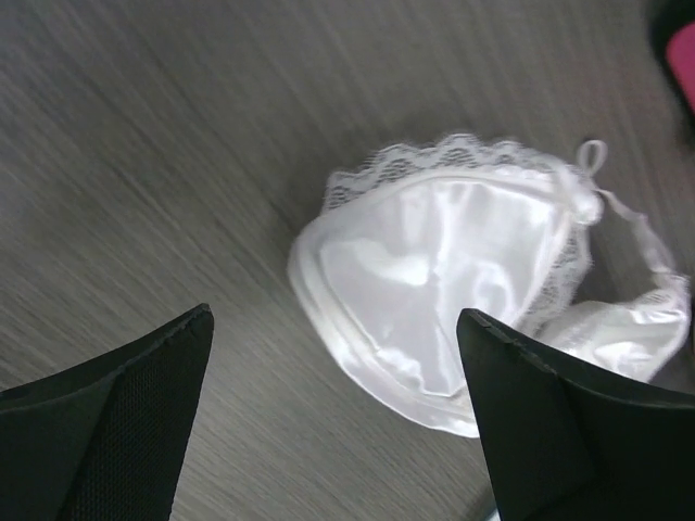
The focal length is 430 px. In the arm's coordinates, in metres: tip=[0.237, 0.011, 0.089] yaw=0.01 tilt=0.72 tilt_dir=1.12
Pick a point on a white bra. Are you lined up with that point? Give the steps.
White bra: at (450, 227)
Going straight down, the gripper lands at: (297, 274)
Gap right in the picture: about 0.078 m
Gap up in the picture: about 0.019 m
Picture right, in the arm's axes = (cos(yaw), sin(yaw)) = (cos(0.01), sin(0.01)) = (1.000, 0.010)
Picture up, in the arm's axes = (-sin(yaw), cos(yaw)) = (-0.010, 1.000)
Move = gap right * picture right + gap up * picture up = 0.078 * (1.000, 0.010) + 0.019 * (-0.010, 1.000) = (0.078, 0.020) m
Goal = tip + move = (0.237, 0.011) + (0.078, 0.020) = (0.315, 0.031) m
Length of the move = sqrt(0.078^2 + 0.020^2) = 0.081 m
Lined up (within 0.02 m)? 0.081 >= 0.02, so no
